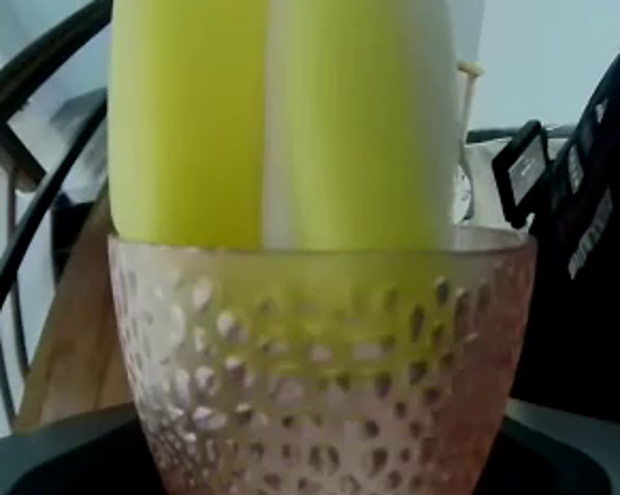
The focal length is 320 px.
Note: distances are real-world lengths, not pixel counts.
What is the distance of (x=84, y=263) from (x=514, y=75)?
186.2 centimetres

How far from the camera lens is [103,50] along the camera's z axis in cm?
292.1

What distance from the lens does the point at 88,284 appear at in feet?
1.610

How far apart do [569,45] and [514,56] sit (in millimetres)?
319

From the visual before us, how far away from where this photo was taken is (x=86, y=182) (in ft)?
7.400

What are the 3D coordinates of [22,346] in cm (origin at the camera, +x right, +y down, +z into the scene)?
(-186.8, 66.1, 164.0)

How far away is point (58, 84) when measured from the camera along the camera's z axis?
3135 mm

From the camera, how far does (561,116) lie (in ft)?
4.870

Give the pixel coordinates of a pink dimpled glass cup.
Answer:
(312,434)

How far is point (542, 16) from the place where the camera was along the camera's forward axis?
1.049 metres

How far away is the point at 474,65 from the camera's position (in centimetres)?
79.8

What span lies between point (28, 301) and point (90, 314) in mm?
2125

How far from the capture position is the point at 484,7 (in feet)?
3.467

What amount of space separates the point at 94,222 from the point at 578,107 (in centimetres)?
228.3

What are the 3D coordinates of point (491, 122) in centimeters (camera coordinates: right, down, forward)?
(99.4, -68.0, 154.8)
